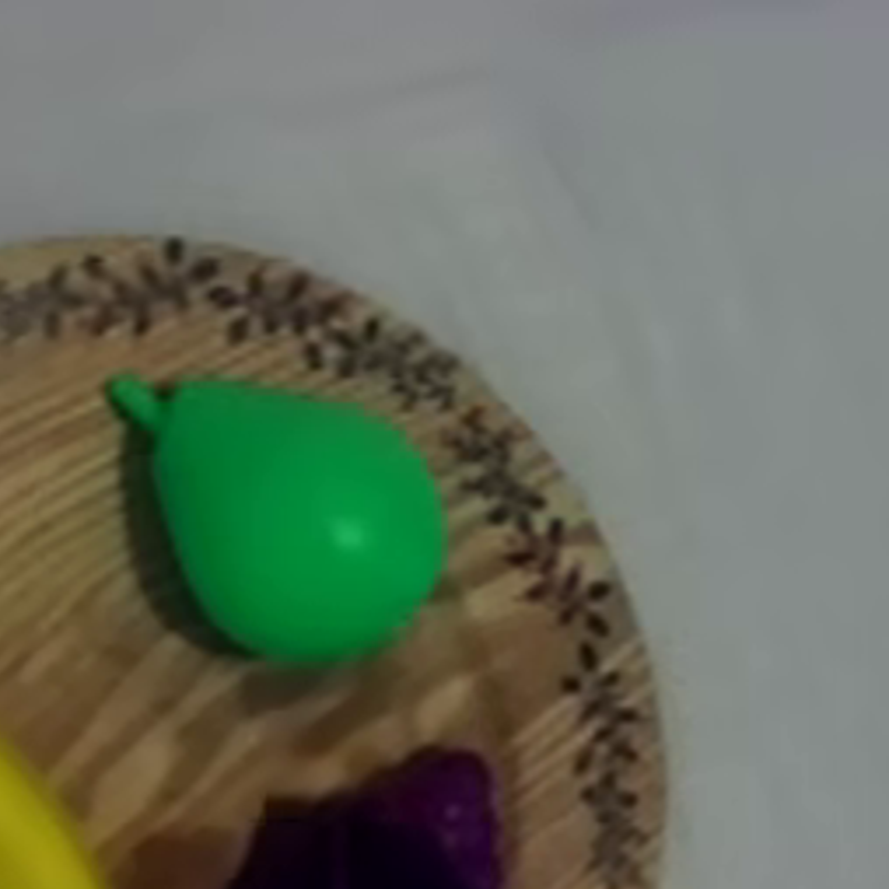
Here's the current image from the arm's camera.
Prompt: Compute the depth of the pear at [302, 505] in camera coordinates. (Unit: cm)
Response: 35 centimetres

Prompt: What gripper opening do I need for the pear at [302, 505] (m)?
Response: 0.07 metres

